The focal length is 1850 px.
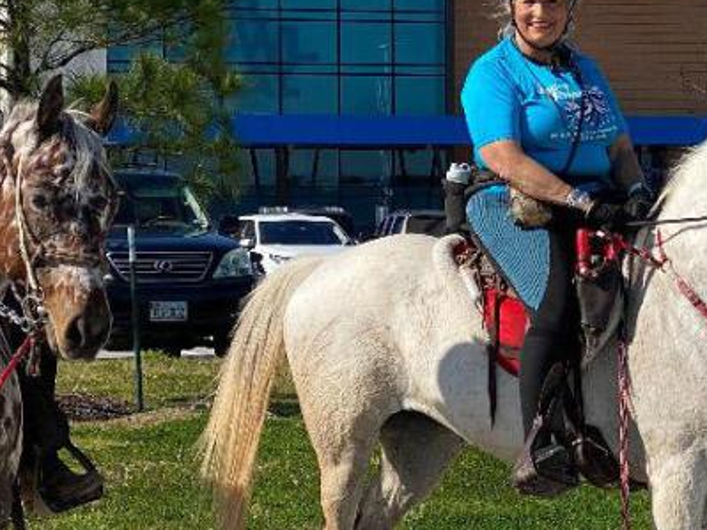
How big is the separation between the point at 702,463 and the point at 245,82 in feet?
35.9

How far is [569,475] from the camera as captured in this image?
6575mm

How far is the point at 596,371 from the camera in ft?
21.6

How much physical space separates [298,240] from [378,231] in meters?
7.07

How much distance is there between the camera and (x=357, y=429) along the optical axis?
7.13 m

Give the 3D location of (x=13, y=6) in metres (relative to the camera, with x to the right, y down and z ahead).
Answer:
(-2.77, -2.10, 15.08)

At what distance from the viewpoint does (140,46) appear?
16482mm

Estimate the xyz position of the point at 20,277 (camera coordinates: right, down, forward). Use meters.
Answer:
(-0.93, 0.03, 5.19)

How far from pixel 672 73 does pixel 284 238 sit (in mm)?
27620

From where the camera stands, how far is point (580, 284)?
6470 mm

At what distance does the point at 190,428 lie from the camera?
13.7 metres

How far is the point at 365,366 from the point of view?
7.13 m

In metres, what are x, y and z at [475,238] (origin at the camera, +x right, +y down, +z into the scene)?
(0.46, -0.10, 6.92)

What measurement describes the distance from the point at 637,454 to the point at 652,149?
158 feet

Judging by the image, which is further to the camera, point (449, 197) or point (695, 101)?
point (695, 101)

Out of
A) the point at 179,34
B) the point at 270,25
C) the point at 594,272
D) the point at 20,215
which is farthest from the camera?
the point at 270,25

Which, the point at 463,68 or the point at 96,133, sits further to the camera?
the point at 463,68

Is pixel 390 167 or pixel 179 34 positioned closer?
pixel 179 34

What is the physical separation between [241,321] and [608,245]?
1785 millimetres

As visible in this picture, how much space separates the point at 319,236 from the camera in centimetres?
3160

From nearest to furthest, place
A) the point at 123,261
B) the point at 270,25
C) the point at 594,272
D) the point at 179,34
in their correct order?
the point at 594,272 → the point at 179,34 → the point at 123,261 → the point at 270,25

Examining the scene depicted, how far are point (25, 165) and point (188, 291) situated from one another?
48.9 ft

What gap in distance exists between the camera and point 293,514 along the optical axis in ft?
33.3
